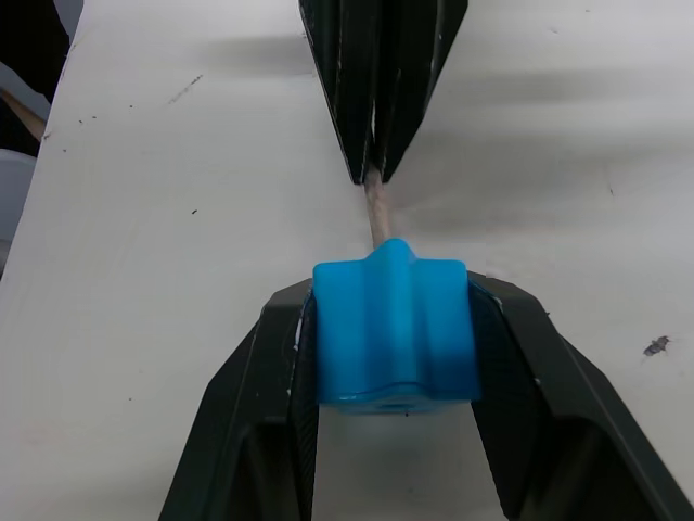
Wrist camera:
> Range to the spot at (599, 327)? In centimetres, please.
About 10.1 cm
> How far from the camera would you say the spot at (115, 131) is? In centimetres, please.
About 13.2 cm
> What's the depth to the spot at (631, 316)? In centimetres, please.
About 10.2 cm
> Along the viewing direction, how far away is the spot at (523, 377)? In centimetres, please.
About 6.2 cm
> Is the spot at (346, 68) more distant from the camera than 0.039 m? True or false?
True
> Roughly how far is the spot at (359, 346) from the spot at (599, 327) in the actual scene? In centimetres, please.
About 6.3 cm
